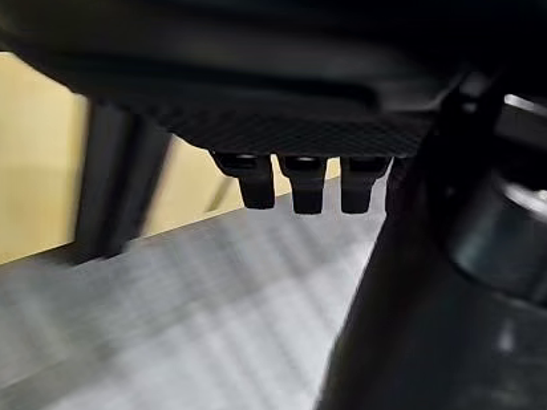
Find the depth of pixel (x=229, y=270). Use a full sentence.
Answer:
The distance between the camera and pixel (x=229, y=270) comes out to 80.1 centimeters.
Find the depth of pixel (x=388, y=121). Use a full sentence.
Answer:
The distance between the camera and pixel (x=388, y=121) comes out to 6.5 centimeters.
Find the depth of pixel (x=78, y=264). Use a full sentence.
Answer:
The distance between the camera and pixel (x=78, y=264) comes out to 71.8 centimeters.
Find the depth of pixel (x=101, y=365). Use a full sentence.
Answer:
The distance between the camera and pixel (x=101, y=365) comes out to 65.5 centimeters.
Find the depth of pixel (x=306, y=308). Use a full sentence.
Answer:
The distance between the camera and pixel (x=306, y=308) comes out to 81.7 centimeters.
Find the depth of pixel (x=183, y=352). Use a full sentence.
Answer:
The distance between the camera and pixel (x=183, y=352) comes out to 70.1 centimeters.
